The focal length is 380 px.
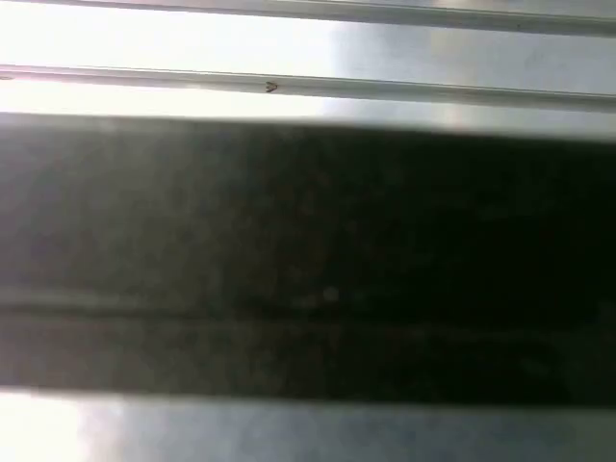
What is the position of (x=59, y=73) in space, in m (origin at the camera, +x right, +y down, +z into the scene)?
(-0.123, -0.080, 0.188)

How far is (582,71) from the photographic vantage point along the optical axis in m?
0.195

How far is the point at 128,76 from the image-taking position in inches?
7.45

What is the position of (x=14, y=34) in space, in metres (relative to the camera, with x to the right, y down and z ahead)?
(-0.143, -0.099, 0.186)

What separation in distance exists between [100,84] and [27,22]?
0.046 metres

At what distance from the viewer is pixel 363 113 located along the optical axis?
0.189 meters

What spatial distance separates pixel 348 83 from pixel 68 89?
0.455ft

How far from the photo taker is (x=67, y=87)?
0.610 feet

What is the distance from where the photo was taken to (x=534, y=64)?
195mm

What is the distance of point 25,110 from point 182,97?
7.5 cm

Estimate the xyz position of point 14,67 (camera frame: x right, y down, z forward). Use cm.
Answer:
(-14.3, -8.2, 18.5)

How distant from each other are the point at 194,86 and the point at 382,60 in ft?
0.313

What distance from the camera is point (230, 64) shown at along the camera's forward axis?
19.0 centimetres

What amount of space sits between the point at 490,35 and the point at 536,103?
0.139 feet

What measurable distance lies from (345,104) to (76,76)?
0.441 ft

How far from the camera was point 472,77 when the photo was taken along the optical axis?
0.193 m

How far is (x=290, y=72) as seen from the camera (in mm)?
191

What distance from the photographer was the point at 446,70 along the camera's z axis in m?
0.193
